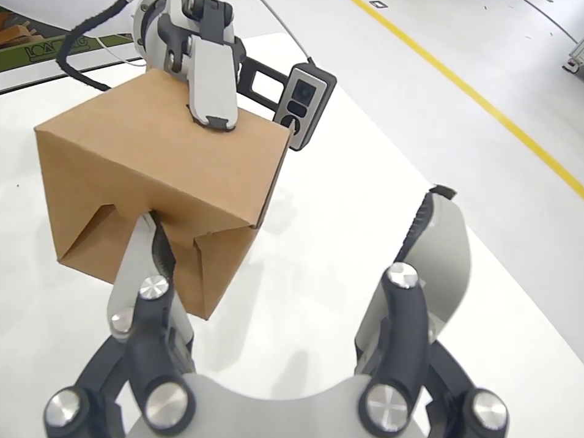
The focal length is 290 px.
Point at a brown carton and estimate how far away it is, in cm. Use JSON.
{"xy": [129, 152], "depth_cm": 10.9}
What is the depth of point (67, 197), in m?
0.116
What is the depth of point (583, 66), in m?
2.105
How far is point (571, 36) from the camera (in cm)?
234.5
